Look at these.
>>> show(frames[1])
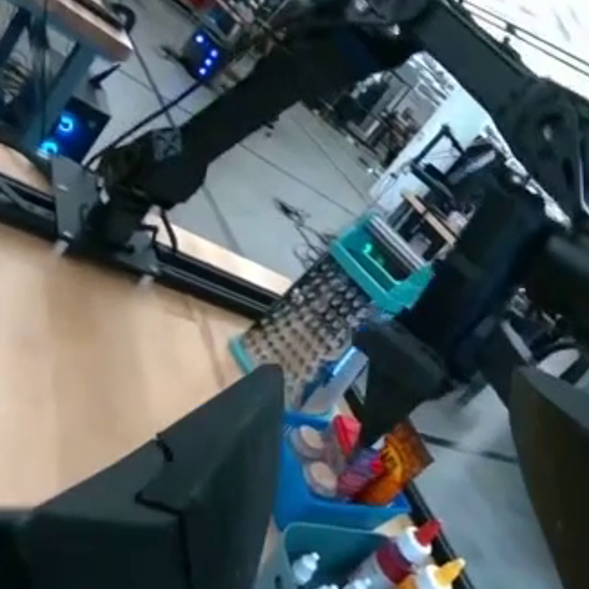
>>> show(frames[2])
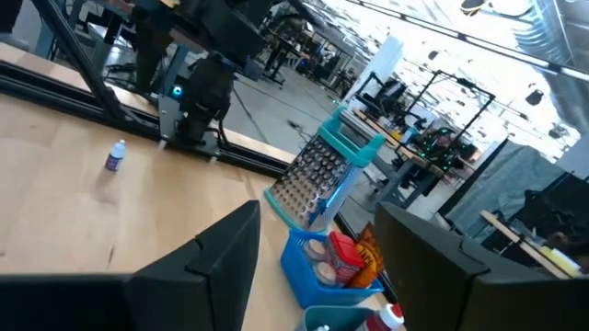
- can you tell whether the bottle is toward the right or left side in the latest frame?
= left
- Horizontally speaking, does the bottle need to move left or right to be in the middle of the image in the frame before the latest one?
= left
